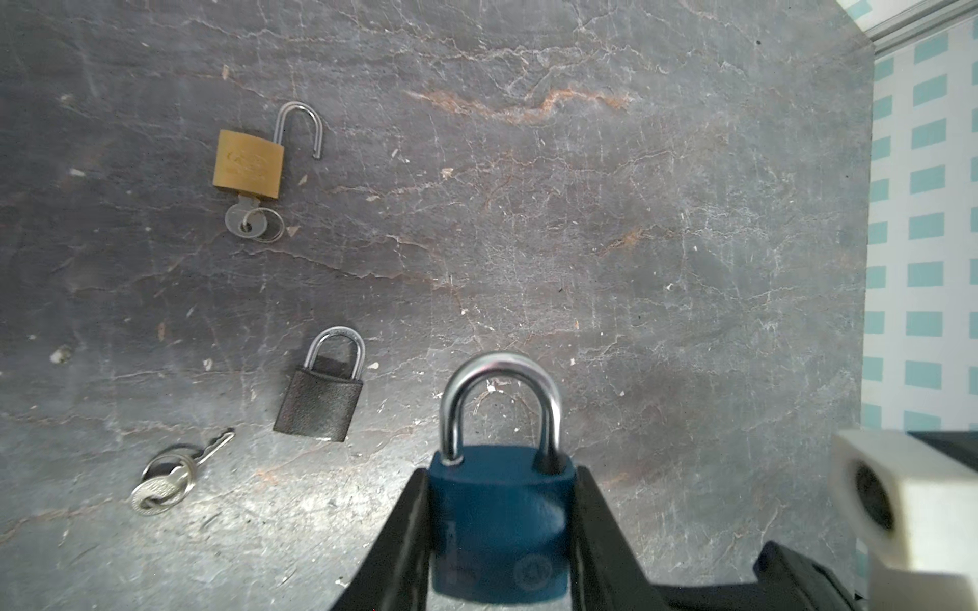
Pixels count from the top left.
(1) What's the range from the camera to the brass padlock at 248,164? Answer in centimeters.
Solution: 15.5 centimeters.
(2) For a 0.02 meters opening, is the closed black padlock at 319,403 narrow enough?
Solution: No.
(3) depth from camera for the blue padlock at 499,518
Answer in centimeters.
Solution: 8.0 centimeters.
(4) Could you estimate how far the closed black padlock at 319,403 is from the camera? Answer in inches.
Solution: 6.4 inches.
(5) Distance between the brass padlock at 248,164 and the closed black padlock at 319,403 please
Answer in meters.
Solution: 0.108 meters.
